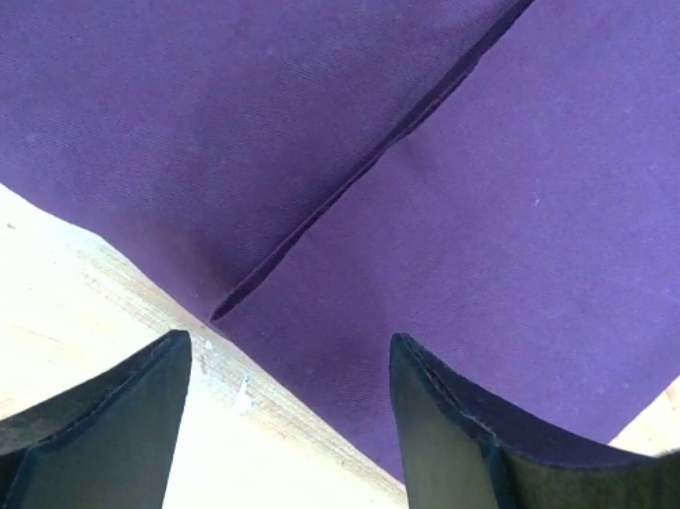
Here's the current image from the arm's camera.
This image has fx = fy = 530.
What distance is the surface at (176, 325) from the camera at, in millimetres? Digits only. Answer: 193
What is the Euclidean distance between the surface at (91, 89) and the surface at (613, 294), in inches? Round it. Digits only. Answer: 7
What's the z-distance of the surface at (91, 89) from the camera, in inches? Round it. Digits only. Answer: 6
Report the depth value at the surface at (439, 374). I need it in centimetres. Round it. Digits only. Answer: 11
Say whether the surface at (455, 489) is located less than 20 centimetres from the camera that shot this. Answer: Yes.
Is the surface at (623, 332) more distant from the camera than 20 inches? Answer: No.
